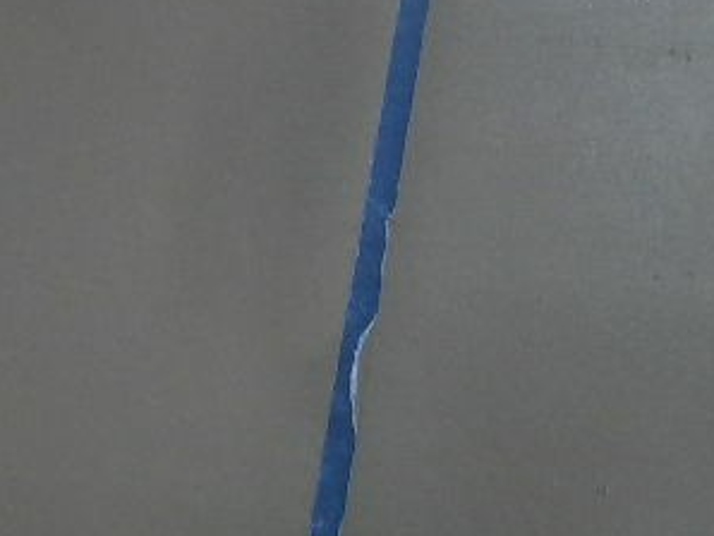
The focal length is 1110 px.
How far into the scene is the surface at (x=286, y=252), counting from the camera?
Roughly 35.9 centimeters from the viewpoint.

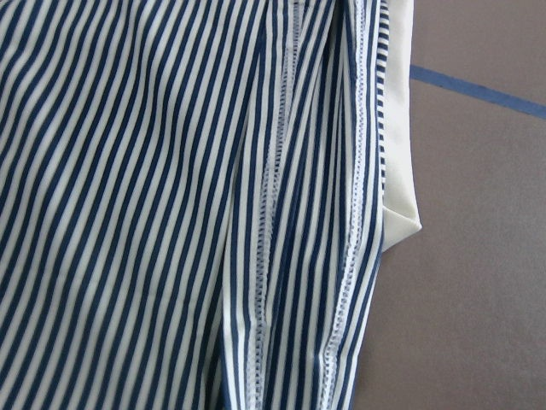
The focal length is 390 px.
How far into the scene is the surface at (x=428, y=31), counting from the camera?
Roughly 25.2 centimeters from the viewpoint.

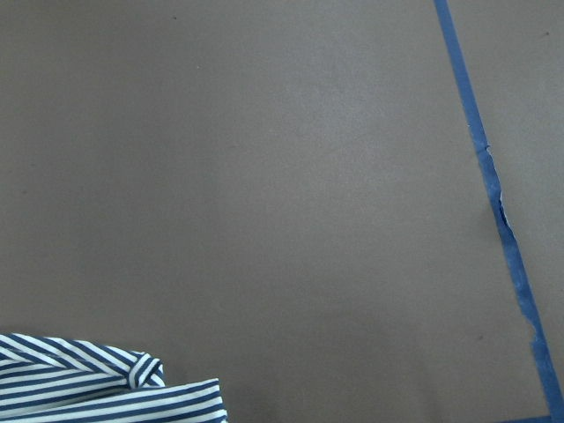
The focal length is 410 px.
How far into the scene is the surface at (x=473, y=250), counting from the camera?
Roughly 26.8 centimeters from the viewpoint.

